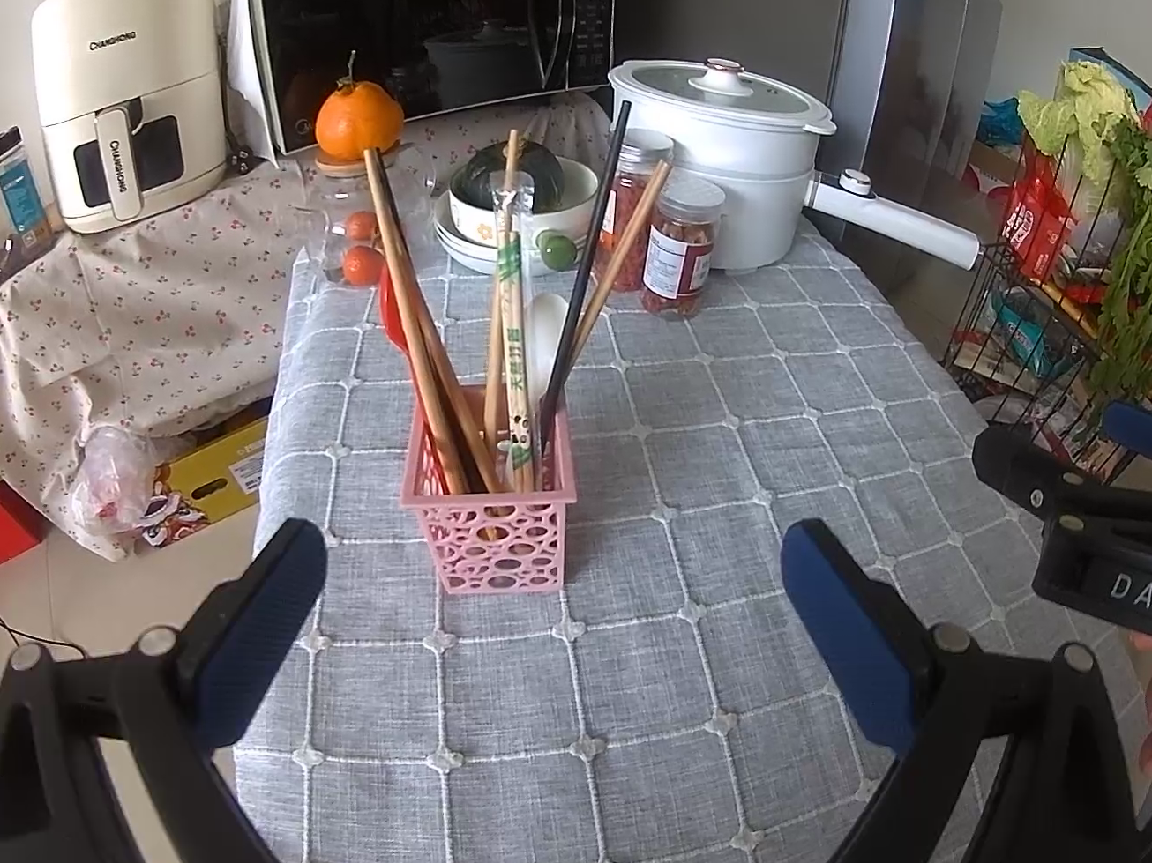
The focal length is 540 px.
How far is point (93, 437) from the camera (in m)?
0.457
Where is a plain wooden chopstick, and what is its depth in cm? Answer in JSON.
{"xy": [396, 252], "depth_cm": 24.8}
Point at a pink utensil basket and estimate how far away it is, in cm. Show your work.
Position in the image: (489, 542)
Edge pixels: (400, 500), (574, 500)
Apparent span = 574 − 400 = 174 px
Actual span ≈ 7.6 cm
Depth = focal length × actual span ÷ apparent span = 540 × 7.6 ÷ 174 = 23.6 cm
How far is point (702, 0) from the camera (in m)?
0.656
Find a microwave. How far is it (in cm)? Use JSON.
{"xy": [454, 9], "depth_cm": 49.6}
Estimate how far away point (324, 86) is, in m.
0.466
